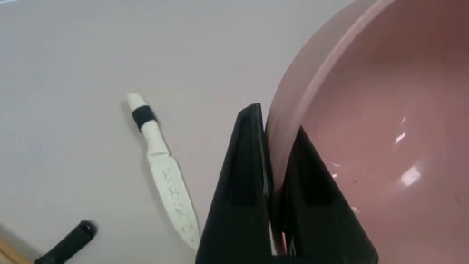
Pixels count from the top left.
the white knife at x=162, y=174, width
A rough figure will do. Roughly 3cm
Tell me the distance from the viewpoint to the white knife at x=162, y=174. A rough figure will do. Roughly 29cm
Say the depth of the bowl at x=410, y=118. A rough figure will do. Roughly 15cm
